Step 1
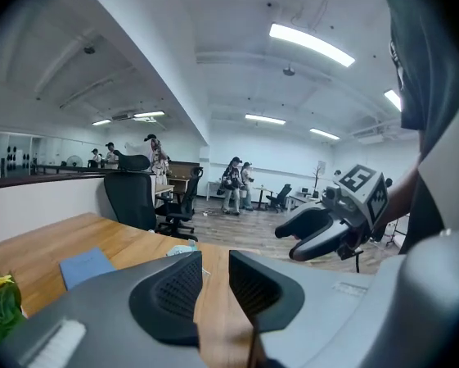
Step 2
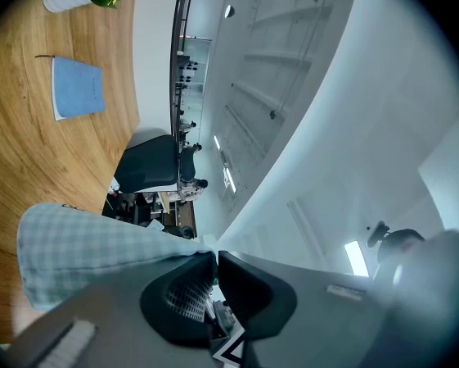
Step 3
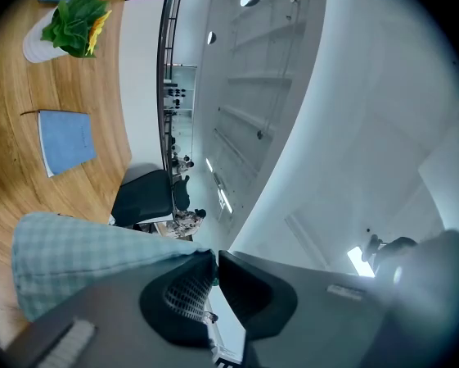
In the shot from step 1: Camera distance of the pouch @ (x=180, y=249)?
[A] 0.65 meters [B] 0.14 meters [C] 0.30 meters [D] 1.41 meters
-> C
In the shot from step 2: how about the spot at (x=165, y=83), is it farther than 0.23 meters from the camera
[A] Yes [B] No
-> A
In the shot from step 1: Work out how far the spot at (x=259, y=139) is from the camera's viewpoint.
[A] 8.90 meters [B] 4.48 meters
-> B
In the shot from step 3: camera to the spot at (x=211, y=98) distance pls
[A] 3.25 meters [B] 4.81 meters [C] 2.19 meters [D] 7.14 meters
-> B
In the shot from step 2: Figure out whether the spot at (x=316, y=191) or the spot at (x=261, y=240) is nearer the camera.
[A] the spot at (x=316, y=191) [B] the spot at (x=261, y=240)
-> A
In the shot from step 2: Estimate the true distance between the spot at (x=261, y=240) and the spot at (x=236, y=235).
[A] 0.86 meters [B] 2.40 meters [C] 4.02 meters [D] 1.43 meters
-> A
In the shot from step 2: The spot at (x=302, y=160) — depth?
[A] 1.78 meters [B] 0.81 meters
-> A
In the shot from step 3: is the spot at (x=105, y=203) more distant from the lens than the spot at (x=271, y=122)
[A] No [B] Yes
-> A
